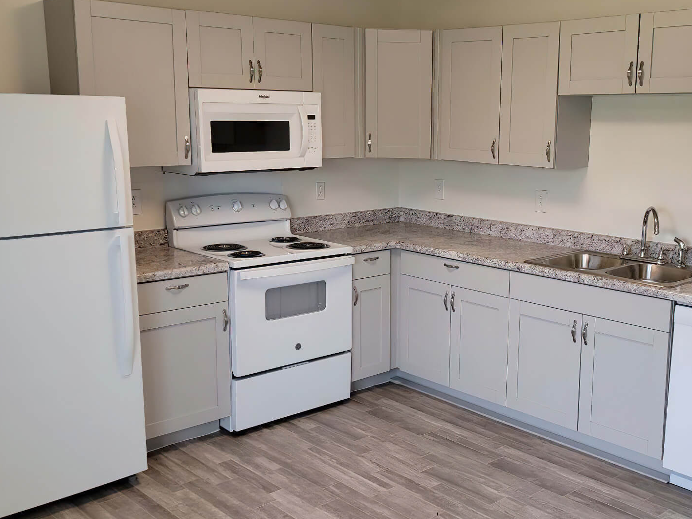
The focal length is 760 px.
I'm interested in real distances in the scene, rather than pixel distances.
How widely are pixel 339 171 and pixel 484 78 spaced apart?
1.16 meters

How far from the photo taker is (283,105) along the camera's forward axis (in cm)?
416

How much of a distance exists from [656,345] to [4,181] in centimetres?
269

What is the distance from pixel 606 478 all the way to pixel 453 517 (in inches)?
32.0

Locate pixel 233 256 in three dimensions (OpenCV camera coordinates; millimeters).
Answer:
(-561, -14, 3954)

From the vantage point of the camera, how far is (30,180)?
9.82 feet

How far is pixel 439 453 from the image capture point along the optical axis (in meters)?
3.69

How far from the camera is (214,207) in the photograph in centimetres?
429

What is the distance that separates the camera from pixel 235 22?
3.97 m

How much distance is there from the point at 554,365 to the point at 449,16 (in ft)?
7.77

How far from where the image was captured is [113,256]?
3.21 meters

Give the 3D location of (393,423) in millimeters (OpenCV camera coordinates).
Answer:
(259, 882, 4074)

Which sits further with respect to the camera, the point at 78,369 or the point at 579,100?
the point at 579,100

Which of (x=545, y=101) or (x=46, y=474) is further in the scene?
(x=545, y=101)

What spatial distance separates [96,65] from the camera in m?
3.57

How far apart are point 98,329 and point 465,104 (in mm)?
2367

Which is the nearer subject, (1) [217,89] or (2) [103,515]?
(2) [103,515]

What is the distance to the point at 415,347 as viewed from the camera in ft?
14.6

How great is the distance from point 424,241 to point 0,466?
242cm

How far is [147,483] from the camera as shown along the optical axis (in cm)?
349

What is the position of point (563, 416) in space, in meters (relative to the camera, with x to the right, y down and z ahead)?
(1.08, 0.78, 3.67)
